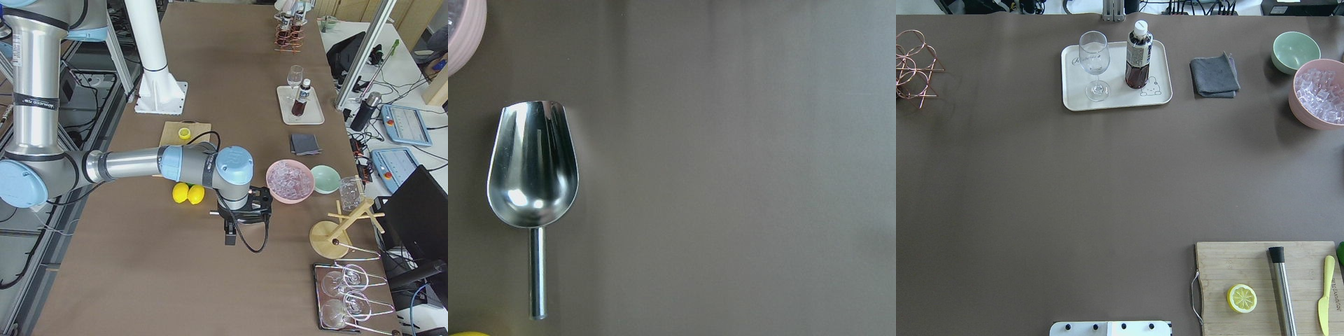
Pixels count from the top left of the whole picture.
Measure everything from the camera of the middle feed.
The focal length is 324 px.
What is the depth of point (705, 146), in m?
0.400
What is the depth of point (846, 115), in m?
0.408
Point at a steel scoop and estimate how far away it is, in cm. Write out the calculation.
Pixel: (533, 168)
Endpoints: (488, 199), (563, 214)
Apparent size = sqrt((563 - 488)^2 + (214 - 199)^2) = 76 px
True size ≈ 8.1 cm
Depth = focal length * true size / apparent size = 324 * 8.1 / 76 = 34.5 cm
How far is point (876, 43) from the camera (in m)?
0.408
